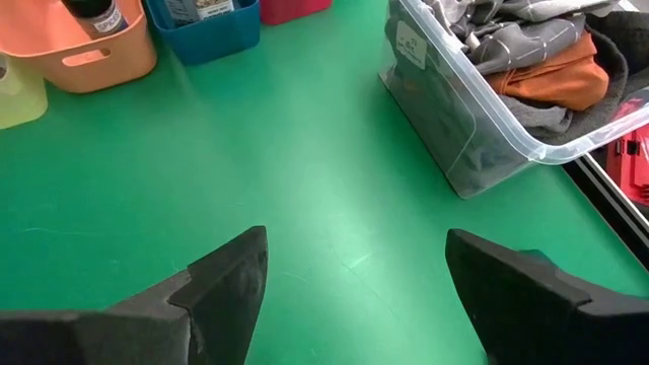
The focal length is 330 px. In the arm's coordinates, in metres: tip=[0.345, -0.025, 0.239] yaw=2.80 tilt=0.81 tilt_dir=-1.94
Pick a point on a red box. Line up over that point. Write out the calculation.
Red box: pixel (285, 14)
Going straight down, the gripper lands at: (333, 309)
Error right in the image ≈ -0.066 m
Error up in the image ≈ 0.385 m
Image right, in the arm's axes = (cos(yaw), sin(yaw)) = (cos(2.80), sin(2.80)) = (-0.942, 0.335)
Image up, in the arm's axes = (-sin(yaw), cos(yaw)) = (-0.335, -0.942)
Move = error right · image right + error up · image up = -0.066 · (-0.942, 0.335) + 0.385 · (-0.335, -0.942) = (-0.067, -0.385) m
Goal = tip + move = (0.345, -0.025) + (-0.067, -0.385) = (0.278, -0.410) m
Length of the move = √((-0.067)² + (-0.385)²) = 0.391 m
Lined up already (within 0.02 m)? 0.391 ≥ 0.02, so no
